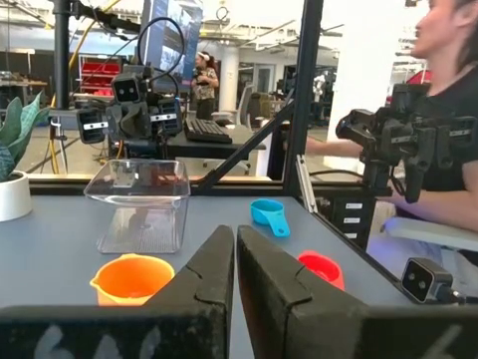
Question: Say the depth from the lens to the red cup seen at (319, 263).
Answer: 44.7 centimetres

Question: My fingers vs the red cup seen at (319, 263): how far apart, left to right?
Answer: right by 14.6 centimetres

